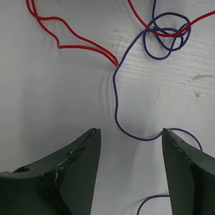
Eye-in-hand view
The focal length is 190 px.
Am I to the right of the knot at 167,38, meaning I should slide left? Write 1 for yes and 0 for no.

0

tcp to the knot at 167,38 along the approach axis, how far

about 70 mm

